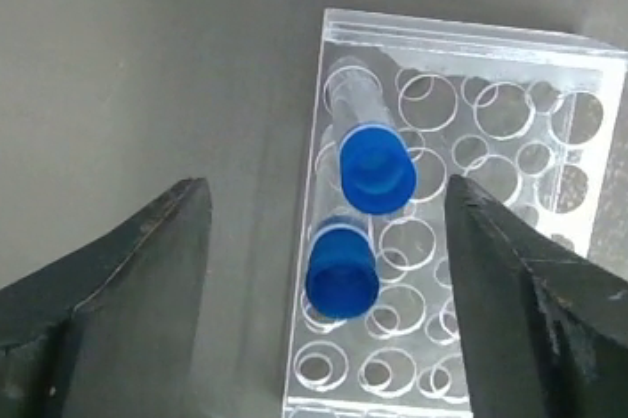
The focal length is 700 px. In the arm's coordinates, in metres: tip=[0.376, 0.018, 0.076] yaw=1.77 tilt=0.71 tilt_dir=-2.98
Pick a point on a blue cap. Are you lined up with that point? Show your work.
Blue cap: pixel (376, 168)
Spot straight below the gripper: (324, 197)
Error right in the picture ≈ 0.009 m
Error up in the picture ≈ 0.014 m
Picture right, in the arm's axes = (cos(yaw), sin(yaw)) = (cos(1.77), sin(1.77)) = (-0.198, 0.980)
Picture up, in the arm's axes = (-sin(yaw), cos(yaw)) = (-0.980, -0.198)
Move = error right × picture right + error up × picture up = 0.009 × (-0.198, 0.980) + 0.014 × (-0.980, -0.198) = (-0.016, 0.006) m
Target = tip + move = (0.376, 0.018) + (-0.016, 0.006) = (0.360, 0.024) m
Length of the move = √((-0.016)² + 0.006²) = 0.017 m
Lined up (within 0.02 m)? 0.017 < 0.02, so yes
